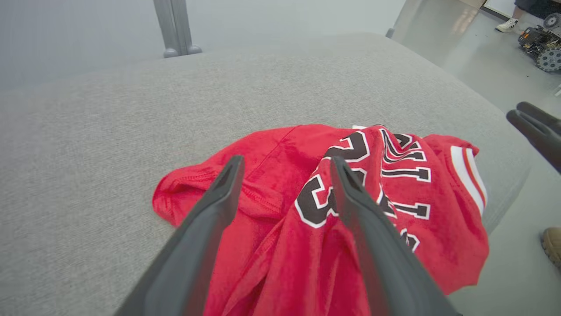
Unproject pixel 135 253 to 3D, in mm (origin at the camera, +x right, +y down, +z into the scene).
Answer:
(-119, 85, 171)

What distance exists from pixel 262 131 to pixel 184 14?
0.531 meters

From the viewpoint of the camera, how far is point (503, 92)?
1427 millimetres

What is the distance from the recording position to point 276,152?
235mm

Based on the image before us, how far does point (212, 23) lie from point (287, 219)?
65.8 cm

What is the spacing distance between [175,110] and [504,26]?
378.4cm

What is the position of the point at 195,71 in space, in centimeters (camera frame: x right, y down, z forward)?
(-13.5, -12.6, 33.8)

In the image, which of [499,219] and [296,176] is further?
[499,219]

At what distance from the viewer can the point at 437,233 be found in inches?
6.56

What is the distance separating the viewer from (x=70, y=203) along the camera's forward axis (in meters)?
0.185

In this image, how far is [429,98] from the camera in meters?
0.400

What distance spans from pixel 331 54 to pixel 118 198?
0.436m

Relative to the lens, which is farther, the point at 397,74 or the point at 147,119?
the point at 397,74

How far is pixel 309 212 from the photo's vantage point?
0.174 meters

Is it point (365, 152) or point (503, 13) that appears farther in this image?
point (503, 13)

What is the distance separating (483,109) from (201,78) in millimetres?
548

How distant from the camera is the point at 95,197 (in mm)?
191

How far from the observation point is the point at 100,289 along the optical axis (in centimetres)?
15.3

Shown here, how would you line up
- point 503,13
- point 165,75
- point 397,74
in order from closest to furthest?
point 165,75
point 397,74
point 503,13

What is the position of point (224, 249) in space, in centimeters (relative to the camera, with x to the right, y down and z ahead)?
(-4.7, 8.3, 17.8)

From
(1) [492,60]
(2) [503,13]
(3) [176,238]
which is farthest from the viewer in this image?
(2) [503,13]

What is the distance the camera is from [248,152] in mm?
230

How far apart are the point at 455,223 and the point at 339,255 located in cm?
9.6
